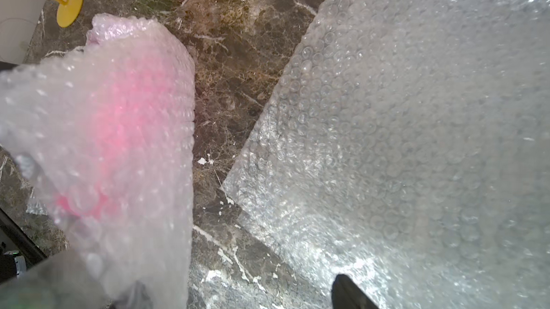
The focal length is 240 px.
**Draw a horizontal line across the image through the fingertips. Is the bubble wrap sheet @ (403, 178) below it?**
No.

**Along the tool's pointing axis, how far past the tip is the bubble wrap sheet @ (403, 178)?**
91 mm ahead.

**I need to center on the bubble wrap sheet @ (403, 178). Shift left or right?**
The bubble wrap sheet @ (403, 178)? right.

